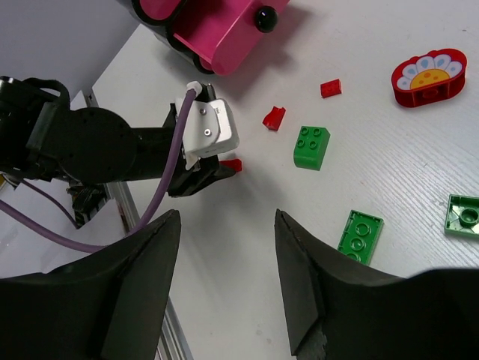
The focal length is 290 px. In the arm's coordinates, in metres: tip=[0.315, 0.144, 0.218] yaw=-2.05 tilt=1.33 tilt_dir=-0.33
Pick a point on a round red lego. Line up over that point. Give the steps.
Round red lego: pixel (429, 78)
Going straight down, the gripper lands at: (336, 264)
Offset right in the picture ≈ 0.121 m
Offset up in the picture ≈ 0.163 m
Picture right, in the arm's axes = (cos(yaw), sin(yaw)) = (cos(-2.05), sin(-2.05)) = (-0.461, -0.887)
Picture up, in the arm's axes = (-sin(yaw), cos(yaw)) = (0.887, -0.461)
Move = offset right * picture right + offset up * picture up = 0.121 * (-0.461, -0.887) + 0.163 * (0.887, -0.461) = (0.089, -0.182) m
New position = tip + move = (0.315, 0.144) + (0.089, -0.182) = (0.404, -0.038) m
Distance to move = sqrt(0.089^2 + (-0.182)^2) = 0.203 m
Lined up to begin with (within 0.02 m)? 0.203 >= 0.02, so no
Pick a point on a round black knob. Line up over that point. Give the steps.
Round black knob: pixel (266, 15)
Going straight down, the gripper lands at: (336, 264)
Offset right in the picture ≈ -0.024 m
Offset up in the picture ≈ 0.289 m
Picture right, in the arm's axes = (cos(yaw), sin(yaw)) = (cos(-2.05), sin(-2.05)) = (-0.461, -0.887)
Picture up, in the arm's axes = (-sin(yaw), cos(yaw)) = (0.887, -0.461)
Move = offset right * picture right + offset up * picture up = -0.024 * (-0.461, -0.887) + 0.289 * (0.887, -0.461) = (0.267, -0.112) m
New position = tip + move = (0.315, 0.144) + (0.267, -0.112) = (0.582, 0.032) m
Distance to move = sqrt(0.267^2 + (-0.112)^2) = 0.290 m
Lined up to begin with (within 0.02 m)? 0.290 >= 0.02, so no
